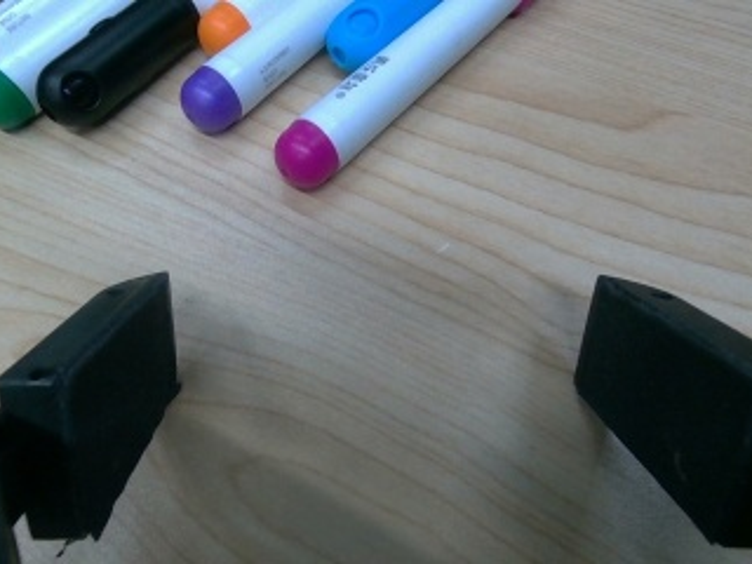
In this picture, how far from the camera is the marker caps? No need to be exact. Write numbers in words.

eleven centimetres

